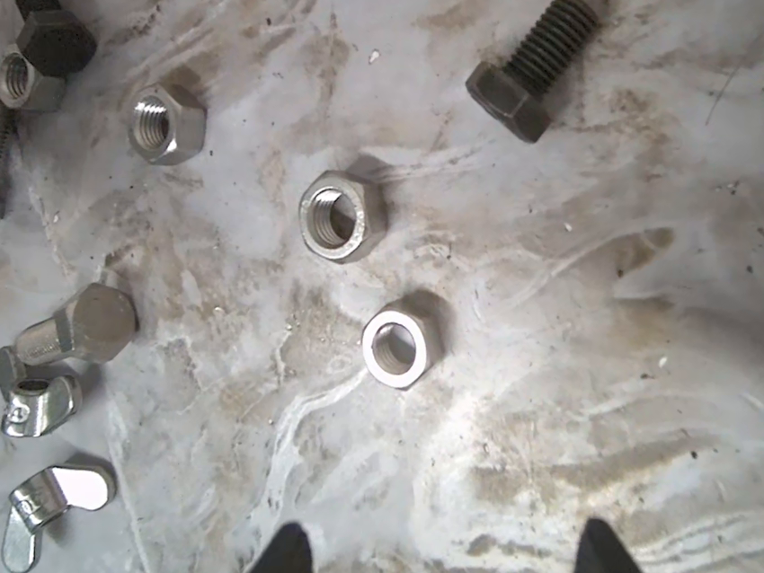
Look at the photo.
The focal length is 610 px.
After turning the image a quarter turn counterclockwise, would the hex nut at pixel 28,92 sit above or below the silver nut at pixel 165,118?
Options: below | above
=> below
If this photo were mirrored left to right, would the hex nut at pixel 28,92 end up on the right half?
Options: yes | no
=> yes
